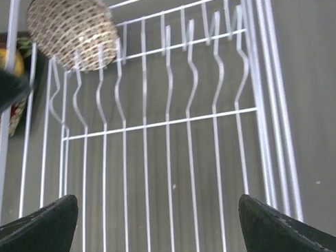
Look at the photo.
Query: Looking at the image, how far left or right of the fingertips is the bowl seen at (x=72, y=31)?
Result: Left 12.5 cm
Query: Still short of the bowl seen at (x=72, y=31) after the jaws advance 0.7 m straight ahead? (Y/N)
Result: N
